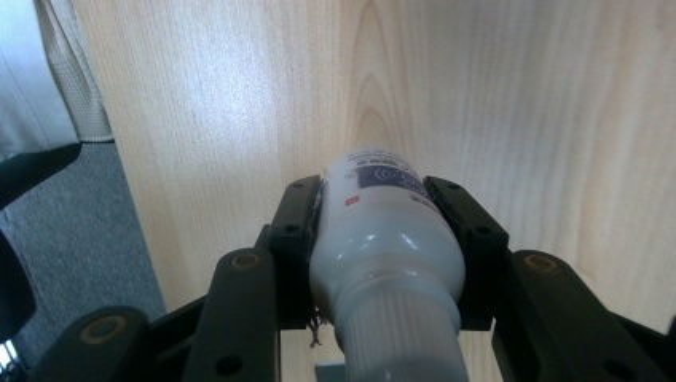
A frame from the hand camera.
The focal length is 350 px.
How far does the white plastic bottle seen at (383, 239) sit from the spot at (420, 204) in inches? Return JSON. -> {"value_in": 0.5}
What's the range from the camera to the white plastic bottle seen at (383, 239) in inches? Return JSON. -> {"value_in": 2.7}
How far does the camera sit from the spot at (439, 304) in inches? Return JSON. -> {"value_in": 2.4}
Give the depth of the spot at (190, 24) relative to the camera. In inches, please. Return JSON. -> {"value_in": 5.9}
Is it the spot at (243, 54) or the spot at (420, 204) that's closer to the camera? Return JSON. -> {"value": "spot at (420, 204)"}
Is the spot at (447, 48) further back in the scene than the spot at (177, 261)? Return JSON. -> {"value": false}
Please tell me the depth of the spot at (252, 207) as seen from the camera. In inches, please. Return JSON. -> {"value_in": 7.2}
